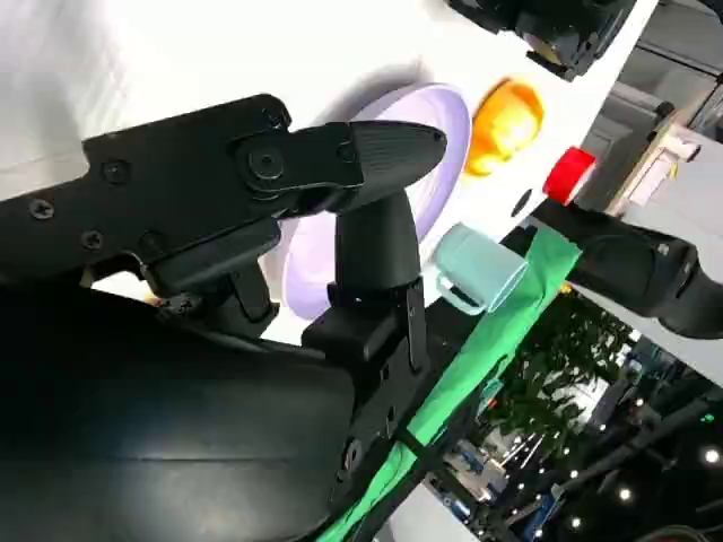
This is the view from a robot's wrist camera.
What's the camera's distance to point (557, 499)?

411.6 centimetres

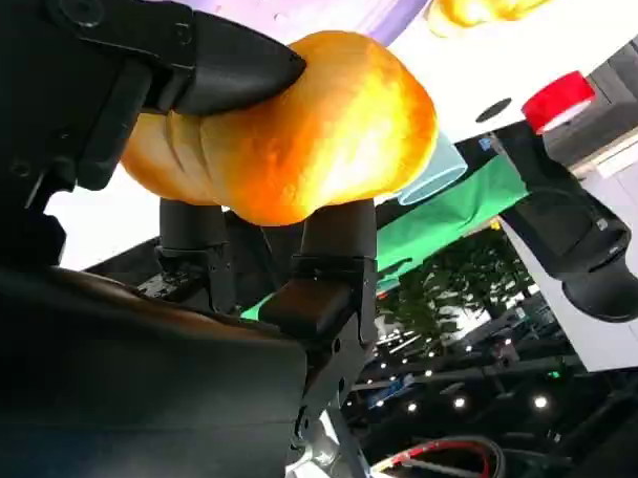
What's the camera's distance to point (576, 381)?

370.7 centimetres

